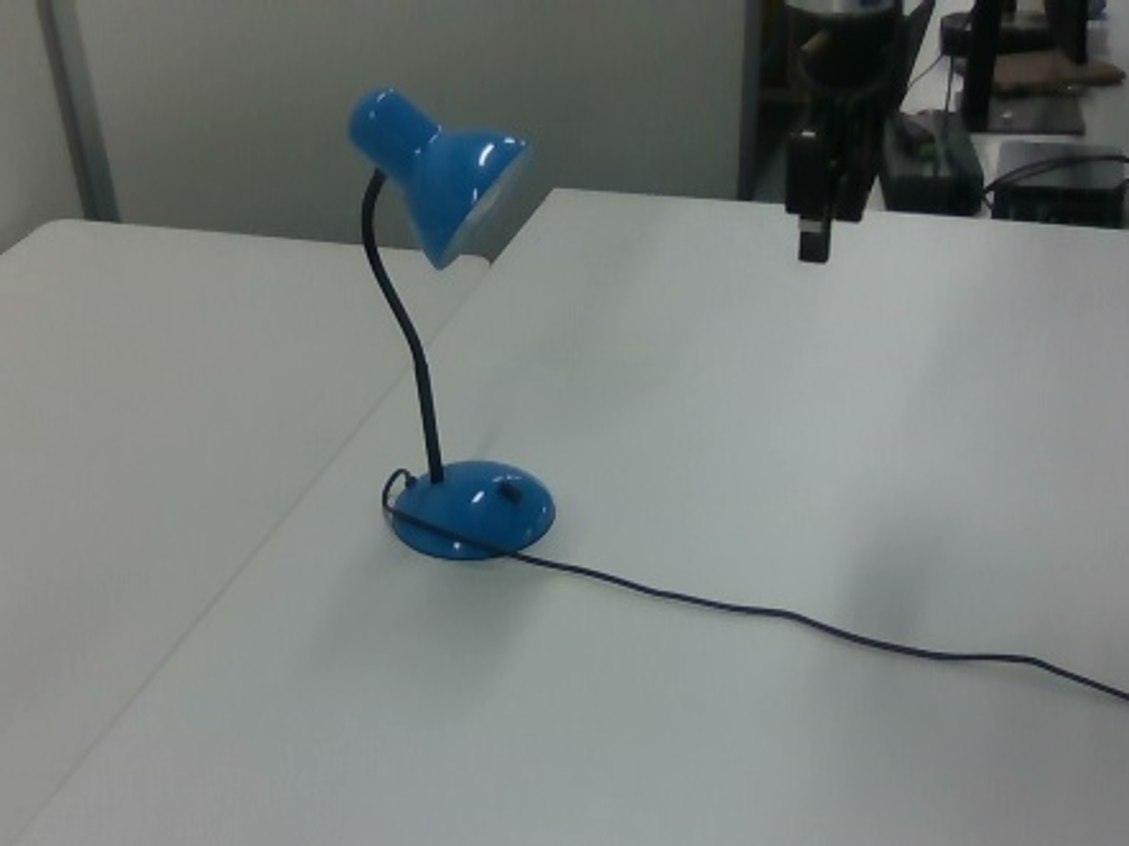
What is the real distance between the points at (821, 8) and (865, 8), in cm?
2.8
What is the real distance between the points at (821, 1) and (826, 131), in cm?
8.9
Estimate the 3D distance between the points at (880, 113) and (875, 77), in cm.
9.8
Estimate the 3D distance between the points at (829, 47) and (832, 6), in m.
0.03
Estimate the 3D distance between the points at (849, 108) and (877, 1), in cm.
8.9
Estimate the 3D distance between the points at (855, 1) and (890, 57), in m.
0.06
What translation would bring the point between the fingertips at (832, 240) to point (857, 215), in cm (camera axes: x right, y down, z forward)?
2.3, -2.3, 1.7
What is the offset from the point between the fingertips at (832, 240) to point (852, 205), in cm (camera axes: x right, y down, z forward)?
1.9, -3.0, 1.5
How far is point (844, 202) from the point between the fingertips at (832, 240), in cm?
3.9
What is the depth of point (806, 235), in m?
1.11
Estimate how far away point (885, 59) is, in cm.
104.7
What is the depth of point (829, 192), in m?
1.09
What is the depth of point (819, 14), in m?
1.03
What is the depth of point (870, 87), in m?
1.05
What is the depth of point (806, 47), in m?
1.05
